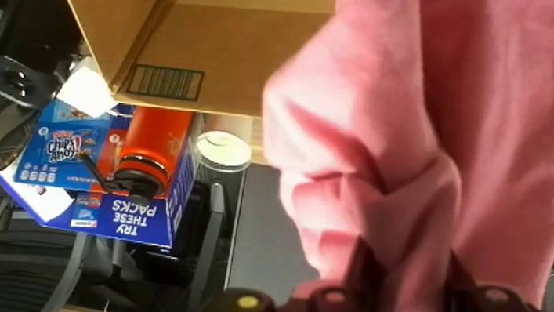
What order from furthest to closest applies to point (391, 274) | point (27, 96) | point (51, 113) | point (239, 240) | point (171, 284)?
1. point (171, 284)
2. point (239, 240)
3. point (51, 113)
4. point (27, 96)
5. point (391, 274)

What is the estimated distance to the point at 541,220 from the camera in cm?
16.1

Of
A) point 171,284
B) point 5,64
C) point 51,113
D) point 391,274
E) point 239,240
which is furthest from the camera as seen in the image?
point 171,284

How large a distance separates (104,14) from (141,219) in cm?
49.9

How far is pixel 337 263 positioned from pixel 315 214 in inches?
0.63

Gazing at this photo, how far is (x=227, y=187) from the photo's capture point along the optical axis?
2.831 meters

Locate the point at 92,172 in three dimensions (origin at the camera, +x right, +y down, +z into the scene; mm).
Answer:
(-251, 24, 792)

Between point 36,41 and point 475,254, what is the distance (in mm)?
747

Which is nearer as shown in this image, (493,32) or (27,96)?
(493,32)

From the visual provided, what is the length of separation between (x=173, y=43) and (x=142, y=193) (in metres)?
0.241

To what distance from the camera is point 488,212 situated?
16.2cm

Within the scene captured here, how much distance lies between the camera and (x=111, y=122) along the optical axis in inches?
36.18

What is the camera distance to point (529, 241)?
0.161 m

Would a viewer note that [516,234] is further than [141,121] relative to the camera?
No

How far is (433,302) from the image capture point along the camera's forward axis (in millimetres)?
140

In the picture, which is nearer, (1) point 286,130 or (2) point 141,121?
(1) point 286,130

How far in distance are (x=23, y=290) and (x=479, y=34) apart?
2265mm

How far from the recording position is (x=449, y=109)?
16.1 cm

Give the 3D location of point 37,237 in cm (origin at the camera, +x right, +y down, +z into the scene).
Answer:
(-94.0, 32.4, 226.3)

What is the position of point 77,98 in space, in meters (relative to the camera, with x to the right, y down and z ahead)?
(-0.288, -0.082, 0.848)

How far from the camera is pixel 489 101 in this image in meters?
0.156

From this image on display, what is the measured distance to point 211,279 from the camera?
2.868 m

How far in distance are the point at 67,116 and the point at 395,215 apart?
2.859ft
